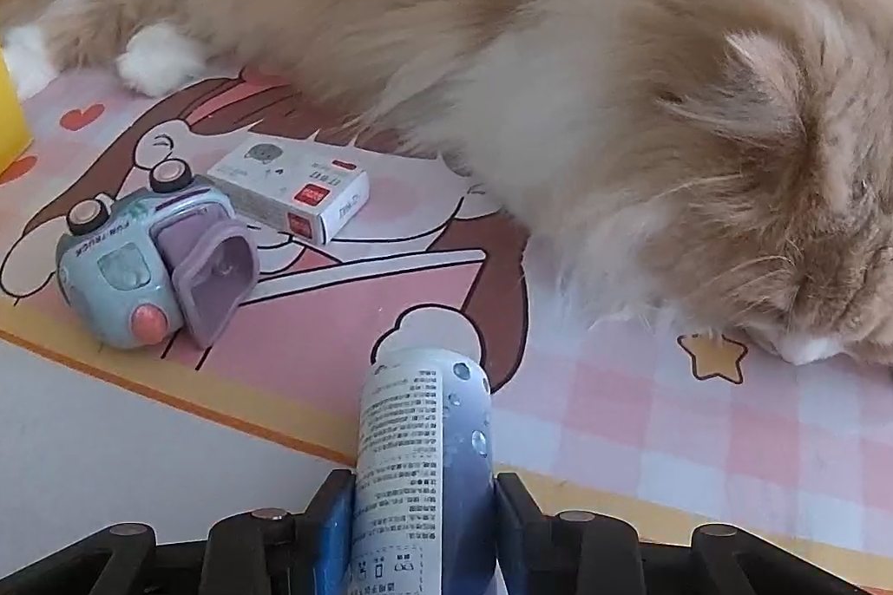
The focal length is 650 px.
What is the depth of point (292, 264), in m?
0.22
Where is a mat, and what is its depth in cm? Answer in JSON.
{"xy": [748, 452], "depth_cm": 17.6}
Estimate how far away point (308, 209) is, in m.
0.22
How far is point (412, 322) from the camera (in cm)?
20.4
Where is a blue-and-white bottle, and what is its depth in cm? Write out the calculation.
Position in the image: (423, 495)
Edge pixels: (354, 487), (494, 485)
Apparent size = sqrt((494 - 354)**2 + (487 - 485)**2) = 140 px
Physical size ~ 2.8 cm
Depth = focal length * physical size / apparent size = 650 * 2.8 / 140 = 13.0 cm
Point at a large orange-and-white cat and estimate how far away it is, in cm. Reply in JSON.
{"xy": [574, 44], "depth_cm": 19.2}
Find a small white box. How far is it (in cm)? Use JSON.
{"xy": [292, 187], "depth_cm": 22.3}
